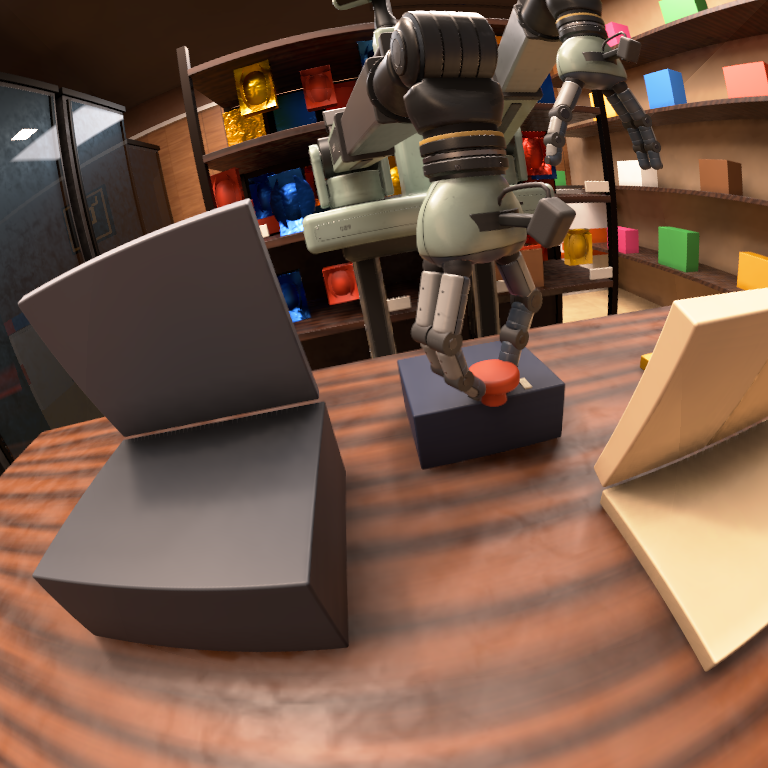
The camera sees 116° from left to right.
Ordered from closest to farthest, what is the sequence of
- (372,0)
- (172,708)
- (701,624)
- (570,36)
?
(701,624) → (172,708) → (570,36) → (372,0)

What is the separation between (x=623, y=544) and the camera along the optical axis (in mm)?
216

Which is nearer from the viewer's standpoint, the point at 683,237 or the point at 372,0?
the point at 372,0

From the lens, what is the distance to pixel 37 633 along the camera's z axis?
0.608 feet

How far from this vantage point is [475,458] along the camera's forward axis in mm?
338

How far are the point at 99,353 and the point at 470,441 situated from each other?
1.061ft

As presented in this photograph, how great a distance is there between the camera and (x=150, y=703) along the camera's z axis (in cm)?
15.3

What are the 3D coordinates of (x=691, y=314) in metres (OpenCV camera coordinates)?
(0.146, -0.033, 0.137)

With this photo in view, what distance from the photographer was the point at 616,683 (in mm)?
134

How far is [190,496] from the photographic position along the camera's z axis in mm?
228

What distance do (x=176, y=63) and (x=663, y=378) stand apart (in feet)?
13.31

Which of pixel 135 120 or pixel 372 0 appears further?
pixel 135 120

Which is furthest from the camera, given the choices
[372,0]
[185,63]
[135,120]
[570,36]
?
[135,120]

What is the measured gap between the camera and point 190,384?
0.925 ft

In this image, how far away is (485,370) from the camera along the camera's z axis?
297 millimetres

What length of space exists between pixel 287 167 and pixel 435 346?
1.75m

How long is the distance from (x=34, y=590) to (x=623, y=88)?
840 mm

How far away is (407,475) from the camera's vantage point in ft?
1.10

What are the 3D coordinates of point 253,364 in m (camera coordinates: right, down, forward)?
(-0.100, -0.015, 0.278)

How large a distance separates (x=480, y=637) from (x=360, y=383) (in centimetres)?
37.4

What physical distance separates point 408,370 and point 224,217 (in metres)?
0.24

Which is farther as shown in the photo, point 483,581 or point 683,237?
point 683,237

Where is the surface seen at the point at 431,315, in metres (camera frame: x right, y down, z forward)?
(0.033, -0.048, 0.259)
